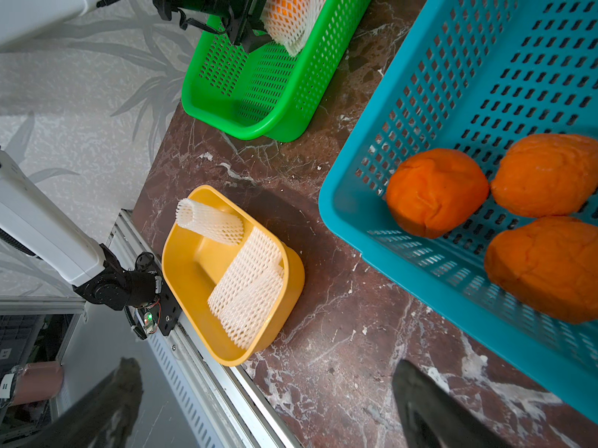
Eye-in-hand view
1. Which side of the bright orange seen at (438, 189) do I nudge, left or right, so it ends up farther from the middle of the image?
Left.
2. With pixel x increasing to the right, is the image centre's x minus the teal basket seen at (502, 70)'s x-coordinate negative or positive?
Negative.
